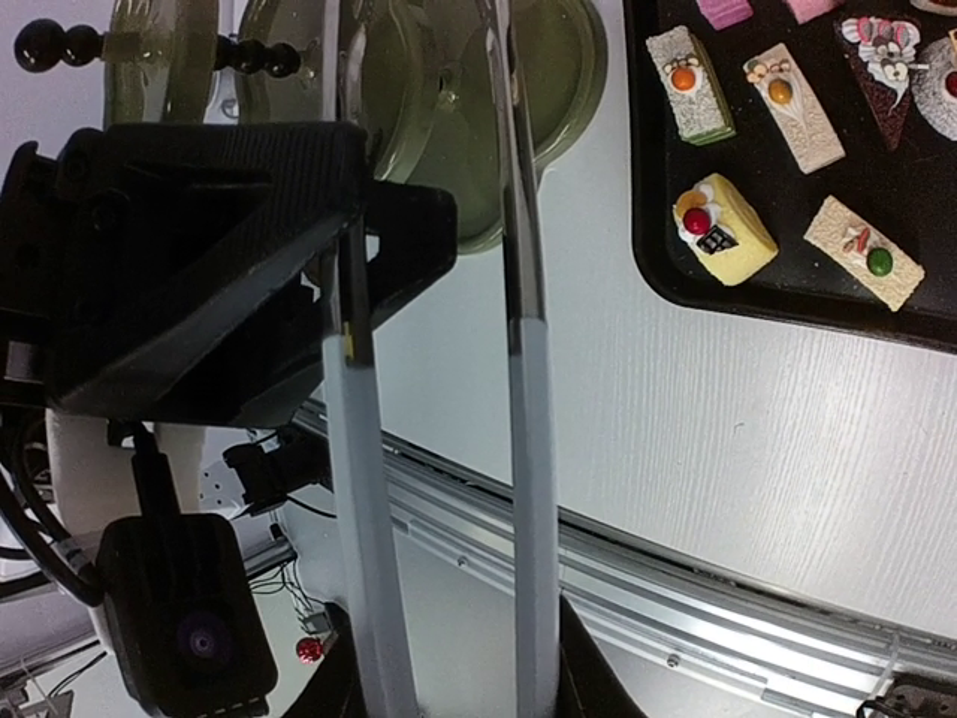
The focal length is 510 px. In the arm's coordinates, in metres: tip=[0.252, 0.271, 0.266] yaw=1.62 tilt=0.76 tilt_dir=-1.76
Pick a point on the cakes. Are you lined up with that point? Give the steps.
Cakes: at (724, 228)
Where the gripper would land if it went straight down: (760, 346)
Offset right in the picture ≈ -0.018 m
Offset up in the picture ≈ 0.071 m
Picture right, in the arm's axes = (cos(yaw), sin(yaw)) = (cos(1.62), sin(1.62)) = (-0.049, 0.999)
Picture up, in the arm's axes = (-sin(yaw), cos(yaw)) = (-0.999, -0.049)
Move = offset right × picture right + offset up × picture up = -0.018 × (-0.049, 0.999) + 0.071 × (-0.999, -0.049) = (-0.070, -0.021) m
New position = tip + move = (0.252, 0.271) + (-0.070, -0.021) = (0.182, 0.250) m
Distance to move = √((-0.070)² + (-0.021)²) = 0.073 m
Lined up (within 0.02 m)? 0.073 ≥ 0.02, so no
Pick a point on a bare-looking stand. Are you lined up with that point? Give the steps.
Bare-looking stand: at (561, 60)
Where the gripper would land if it went straight down: (760, 346)
Offset right in the picture ≈ -0.143 m
Offset up in the picture ≈ 0.184 m
Picture right, in the arm's axes = (cos(yaw), sin(yaw)) = (cos(1.62), sin(1.62)) = (-0.049, 0.999)
Picture up, in the arm's axes = (-sin(yaw), cos(yaw)) = (-0.999, -0.049)
Move = offset right × picture right + offset up × picture up = -0.143 × (-0.049, 0.999) + 0.184 × (-0.999, -0.049) = (-0.177, -0.152) m
New position = tip + move = (0.252, 0.271) + (-0.177, -0.152) = (0.075, 0.119) m
Distance to move = √((-0.177)² + (-0.152)²) = 0.233 m
Lined up (within 0.02 m)? 0.233 ≥ 0.02, so no
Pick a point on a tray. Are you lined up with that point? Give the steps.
Tray: at (808, 187)
Where the gripper would land if it went straight down: (760, 346)
Offset right in the picture ≈ 0.022 m
Offset up in the picture ≈ 0.099 m
Picture right, in the arm's axes = (cos(yaw), sin(yaw)) = (cos(1.62), sin(1.62)) = (-0.049, 0.999)
Picture up, in the arm's axes = (-sin(yaw), cos(yaw)) = (-0.999, -0.049)
Move = offset right × picture right + offset up × picture up = 0.022 × (-0.049, 0.999) + 0.099 × (-0.999, -0.049) = (-0.100, 0.017) m
New position = tip + move = (0.252, 0.271) + (-0.100, 0.017) = (0.152, 0.288) m
Distance to move = √((-0.100)² + 0.017²) = 0.101 m
Lined up (within 0.02 m)? 0.101 ≥ 0.02, so no
